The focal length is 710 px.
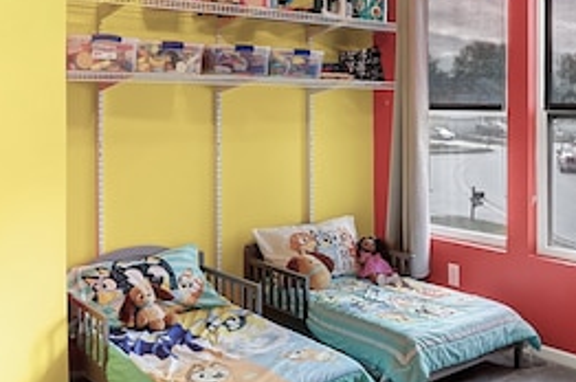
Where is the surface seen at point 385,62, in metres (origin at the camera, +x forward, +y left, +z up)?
(4.63, -0.65, 0.86)

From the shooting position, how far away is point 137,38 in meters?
3.92

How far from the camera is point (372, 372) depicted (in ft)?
11.1

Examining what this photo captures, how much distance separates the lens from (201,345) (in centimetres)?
340

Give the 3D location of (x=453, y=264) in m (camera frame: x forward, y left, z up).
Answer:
(4.36, -1.04, -0.46)

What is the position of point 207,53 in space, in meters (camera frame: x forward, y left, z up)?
(3.89, 0.41, 0.74)

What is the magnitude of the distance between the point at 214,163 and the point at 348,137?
0.97 meters

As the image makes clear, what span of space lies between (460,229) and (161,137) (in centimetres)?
187

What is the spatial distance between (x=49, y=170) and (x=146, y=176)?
0.84 metres

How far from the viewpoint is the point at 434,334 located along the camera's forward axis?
336cm

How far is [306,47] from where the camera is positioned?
4493 mm

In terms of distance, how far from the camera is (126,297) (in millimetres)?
3629

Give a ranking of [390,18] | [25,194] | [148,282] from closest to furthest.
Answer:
[25,194]
[148,282]
[390,18]

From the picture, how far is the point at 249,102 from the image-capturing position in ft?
14.3

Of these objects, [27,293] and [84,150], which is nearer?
[27,293]

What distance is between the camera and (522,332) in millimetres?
3590

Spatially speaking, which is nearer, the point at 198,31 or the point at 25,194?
the point at 25,194

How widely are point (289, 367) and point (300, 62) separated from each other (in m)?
1.80

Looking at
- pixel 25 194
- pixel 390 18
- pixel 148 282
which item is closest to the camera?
pixel 25 194

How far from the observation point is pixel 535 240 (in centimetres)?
383

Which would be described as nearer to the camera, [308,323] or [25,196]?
[25,196]

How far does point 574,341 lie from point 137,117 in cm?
263

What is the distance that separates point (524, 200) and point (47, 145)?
2.38 m
